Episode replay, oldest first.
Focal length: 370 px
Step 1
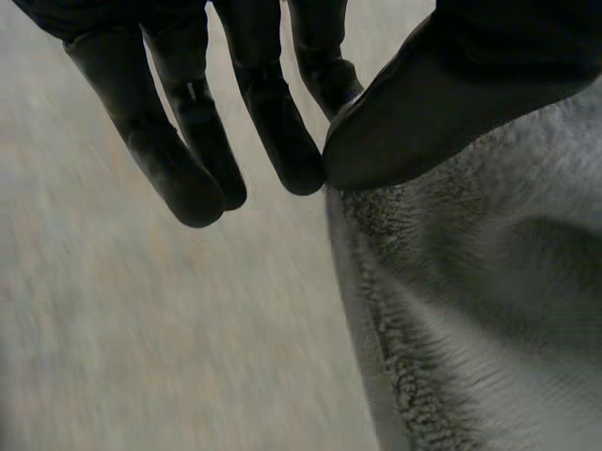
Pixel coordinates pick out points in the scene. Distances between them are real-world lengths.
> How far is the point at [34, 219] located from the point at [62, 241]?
The Euclidean distance from the point at [34, 219] to the point at [62, 241] measures 5.8 cm.
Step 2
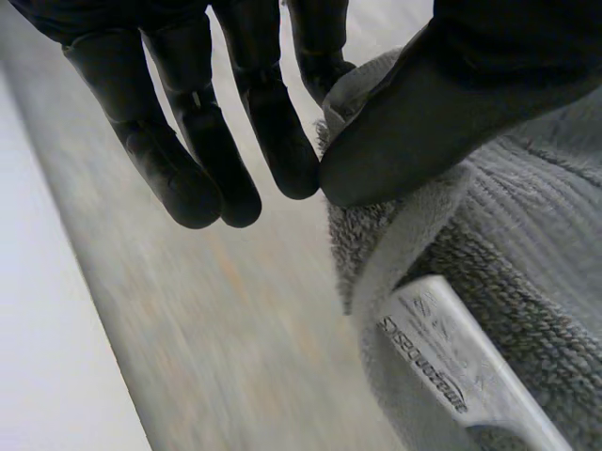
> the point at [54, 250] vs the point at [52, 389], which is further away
Between the point at [52, 389] and the point at [54, 250], the one that lies farther from the camera is the point at [54, 250].
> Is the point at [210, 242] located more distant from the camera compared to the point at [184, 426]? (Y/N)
Y
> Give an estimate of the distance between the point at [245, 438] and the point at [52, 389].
The distance of the point at [245, 438] from the point at [52, 389] is about 27.0 cm.
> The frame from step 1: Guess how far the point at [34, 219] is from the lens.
The point at [34, 219] lies at roughly 58.1 cm from the camera.
